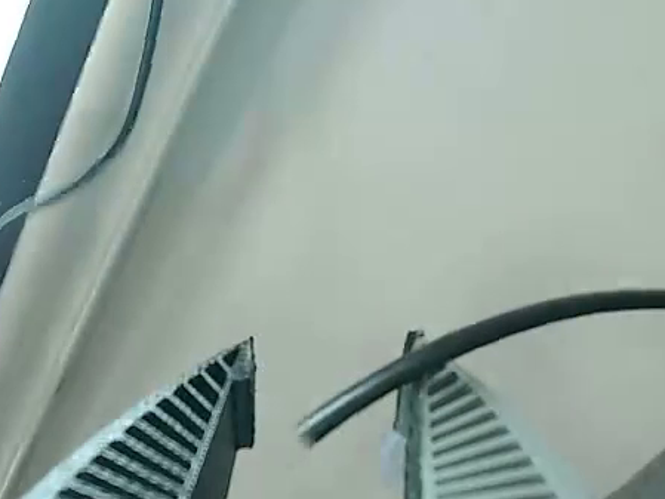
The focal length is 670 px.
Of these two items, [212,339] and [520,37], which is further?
[212,339]

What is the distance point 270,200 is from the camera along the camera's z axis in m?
0.255

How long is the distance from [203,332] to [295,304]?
42mm

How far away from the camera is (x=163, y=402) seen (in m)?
0.103

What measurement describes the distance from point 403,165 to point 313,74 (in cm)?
4.7

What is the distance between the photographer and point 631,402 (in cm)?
29.5

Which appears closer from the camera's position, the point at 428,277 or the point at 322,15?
the point at 322,15

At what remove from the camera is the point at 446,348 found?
11.3 cm

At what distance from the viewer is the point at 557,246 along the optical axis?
0.867 ft

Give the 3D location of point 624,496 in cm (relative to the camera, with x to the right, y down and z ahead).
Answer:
(12.9, 11.0, 30.7)

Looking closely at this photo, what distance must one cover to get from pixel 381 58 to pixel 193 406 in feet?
0.533

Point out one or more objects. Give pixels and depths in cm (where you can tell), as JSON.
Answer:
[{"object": "pale wall", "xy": [479, 120], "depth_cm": 24.4}, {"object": "black cord", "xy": [523, 320]}]

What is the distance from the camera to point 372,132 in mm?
245

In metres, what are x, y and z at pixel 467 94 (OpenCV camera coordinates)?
(0.047, -0.055, 0.240)

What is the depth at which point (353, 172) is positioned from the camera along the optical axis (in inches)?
9.90

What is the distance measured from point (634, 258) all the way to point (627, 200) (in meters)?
0.025

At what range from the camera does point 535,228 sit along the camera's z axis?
0.261m
